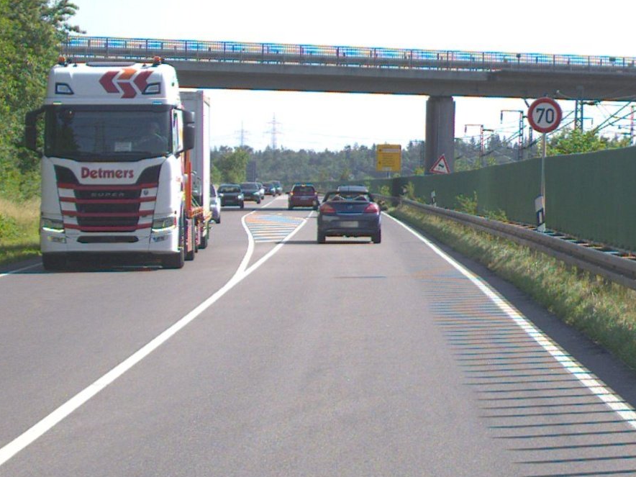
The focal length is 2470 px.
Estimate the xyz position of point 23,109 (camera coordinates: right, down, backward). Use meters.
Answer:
(-9.40, -4.08, -79.12)

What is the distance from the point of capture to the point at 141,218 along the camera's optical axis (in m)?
44.2

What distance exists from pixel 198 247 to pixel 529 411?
28.8m

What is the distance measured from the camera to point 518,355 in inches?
849

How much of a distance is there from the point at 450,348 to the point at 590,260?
1060 centimetres

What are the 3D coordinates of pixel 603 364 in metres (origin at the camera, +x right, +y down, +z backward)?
(2.39, 1.04, -20.52)

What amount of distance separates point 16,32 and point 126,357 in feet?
174

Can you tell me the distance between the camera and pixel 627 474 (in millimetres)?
12879

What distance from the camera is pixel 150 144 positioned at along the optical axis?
44.4m

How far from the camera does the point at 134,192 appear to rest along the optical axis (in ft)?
145

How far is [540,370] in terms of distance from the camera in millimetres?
20142

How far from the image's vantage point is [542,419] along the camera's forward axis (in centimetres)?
1591

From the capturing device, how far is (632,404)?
55.5ft

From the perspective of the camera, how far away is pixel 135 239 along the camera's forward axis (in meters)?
44.3

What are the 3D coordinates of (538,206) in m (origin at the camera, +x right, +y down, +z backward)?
(4.36, -0.62, -48.66)
